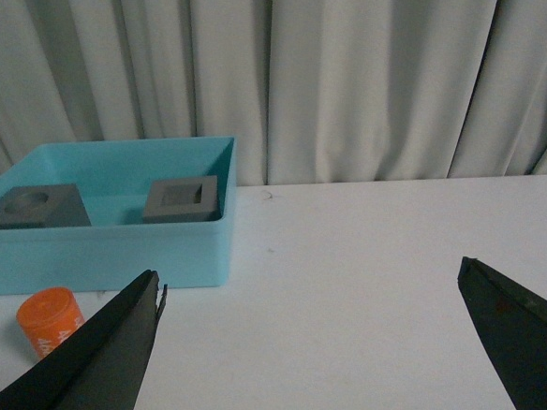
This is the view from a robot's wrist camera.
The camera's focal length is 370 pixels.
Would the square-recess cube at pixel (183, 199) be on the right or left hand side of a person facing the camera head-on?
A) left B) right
B) right
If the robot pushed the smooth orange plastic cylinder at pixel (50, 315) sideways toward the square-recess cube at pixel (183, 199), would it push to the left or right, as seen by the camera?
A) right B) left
A) right
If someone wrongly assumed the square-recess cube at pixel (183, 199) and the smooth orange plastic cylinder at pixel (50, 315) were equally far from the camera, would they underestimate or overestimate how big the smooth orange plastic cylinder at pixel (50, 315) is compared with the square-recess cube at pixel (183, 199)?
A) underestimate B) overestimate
B) overestimate
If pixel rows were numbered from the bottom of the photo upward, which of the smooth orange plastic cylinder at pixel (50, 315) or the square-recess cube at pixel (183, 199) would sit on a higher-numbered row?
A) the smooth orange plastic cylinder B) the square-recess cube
B) the square-recess cube
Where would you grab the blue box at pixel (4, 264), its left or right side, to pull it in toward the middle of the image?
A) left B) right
B) right
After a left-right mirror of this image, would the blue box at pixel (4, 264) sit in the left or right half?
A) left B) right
B) right
